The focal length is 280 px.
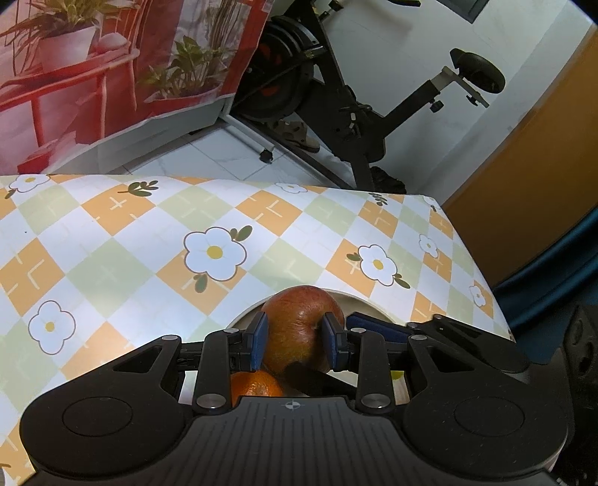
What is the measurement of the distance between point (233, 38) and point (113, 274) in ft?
2.995

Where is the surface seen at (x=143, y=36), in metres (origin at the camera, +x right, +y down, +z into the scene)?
(-0.376, -0.542, 0.465)

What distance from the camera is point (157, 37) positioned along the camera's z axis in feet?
1.650

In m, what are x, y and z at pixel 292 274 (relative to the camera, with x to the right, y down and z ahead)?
(-0.001, 0.020, 0.258)

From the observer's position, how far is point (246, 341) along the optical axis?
0.110 metres

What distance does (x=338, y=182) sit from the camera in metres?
1.221

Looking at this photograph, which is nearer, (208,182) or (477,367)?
(477,367)

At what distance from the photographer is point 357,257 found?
1.000 feet

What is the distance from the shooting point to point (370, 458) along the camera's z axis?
0.137 feet

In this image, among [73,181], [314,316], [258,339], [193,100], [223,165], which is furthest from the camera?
[223,165]

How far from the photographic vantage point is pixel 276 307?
15.8 cm

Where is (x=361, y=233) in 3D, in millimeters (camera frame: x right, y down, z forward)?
(82, -24, 331)

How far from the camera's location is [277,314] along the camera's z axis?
154 millimetres

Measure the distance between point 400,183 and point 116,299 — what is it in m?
1.303

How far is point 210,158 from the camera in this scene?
1.018m

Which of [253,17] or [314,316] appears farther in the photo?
[253,17]

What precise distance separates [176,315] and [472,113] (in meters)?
1.297

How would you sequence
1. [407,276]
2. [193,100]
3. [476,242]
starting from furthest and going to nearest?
[193,100] → [476,242] → [407,276]

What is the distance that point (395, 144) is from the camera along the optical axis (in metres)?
1.191

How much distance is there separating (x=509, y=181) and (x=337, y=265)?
1.997ft

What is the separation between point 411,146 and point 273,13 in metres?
0.853

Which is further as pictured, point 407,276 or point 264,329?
point 407,276

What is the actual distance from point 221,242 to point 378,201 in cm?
25.3
